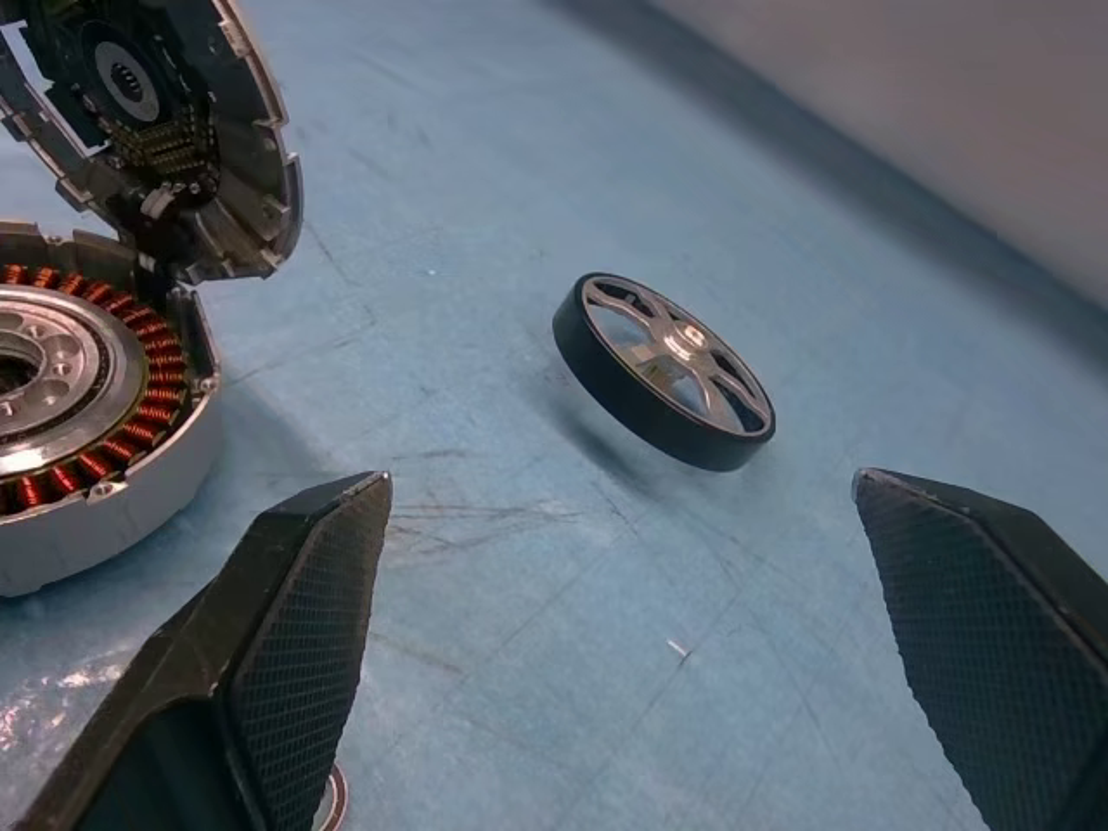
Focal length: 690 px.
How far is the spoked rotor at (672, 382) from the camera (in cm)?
22.5
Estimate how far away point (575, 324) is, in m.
0.22
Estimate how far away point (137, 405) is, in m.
0.16
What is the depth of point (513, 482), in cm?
21.3
